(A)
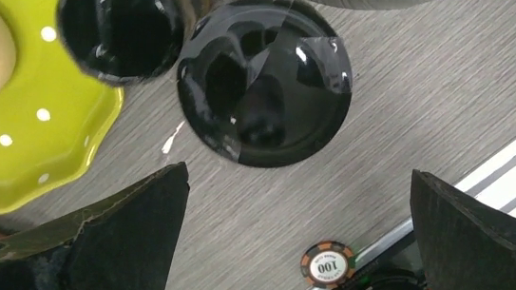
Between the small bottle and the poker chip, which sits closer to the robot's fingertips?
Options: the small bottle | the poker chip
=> the small bottle
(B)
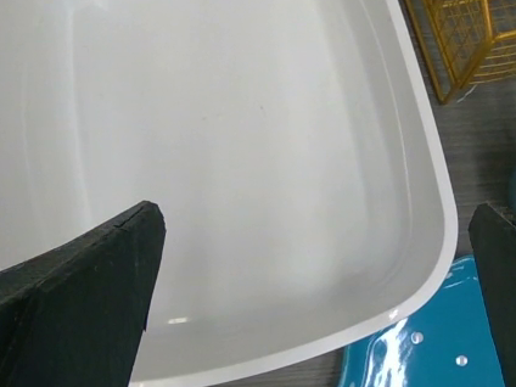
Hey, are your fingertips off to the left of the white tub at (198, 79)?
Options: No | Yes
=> No
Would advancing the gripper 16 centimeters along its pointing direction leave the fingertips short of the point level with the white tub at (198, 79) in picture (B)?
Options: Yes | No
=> Yes
